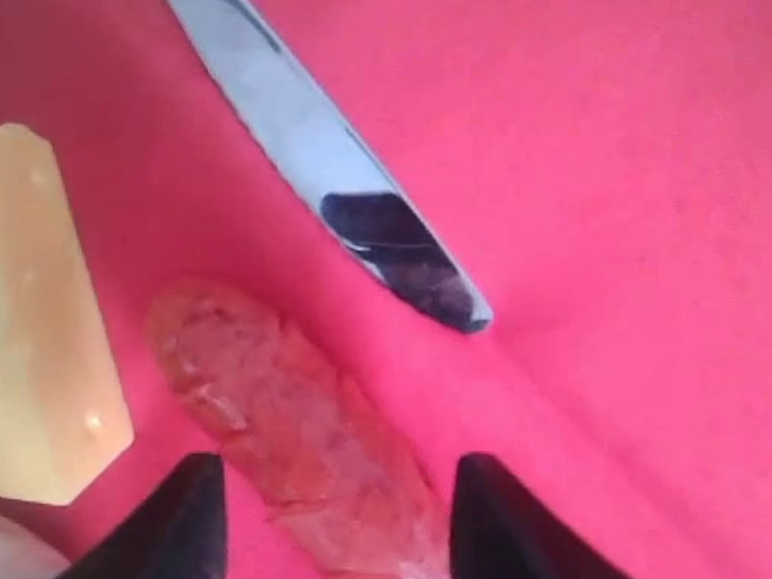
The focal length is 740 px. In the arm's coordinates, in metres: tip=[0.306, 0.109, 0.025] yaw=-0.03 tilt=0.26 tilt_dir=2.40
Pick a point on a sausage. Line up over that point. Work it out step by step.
Sausage: at (294, 421)
Where the gripper would land: (346, 465)
Gap right in the image ≈ -0.010 m
Gap up in the image ≈ 0.007 m
Image right, in the arm's axes = (cos(yaw), sin(yaw)) = (cos(-0.03), sin(-0.03)) = (1.000, -0.030)
Image up, in the arm's axes = (-sin(yaw), cos(yaw)) = (0.030, 1.000)
Move = gap right × image right + gap up × image up = -0.010 × (1.000, -0.030) + 0.007 × (0.030, 1.000) = (-0.010, 0.007) m
New position = tip + move = (0.306, 0.109) + (-0.010, 0.007) = (0.296, 0.116) m
Length of the move = √((-0.010)² + 0.007²) = 0.012 m
Lined up already (within 0.02 m)? 0.012 < 0.02, so yes
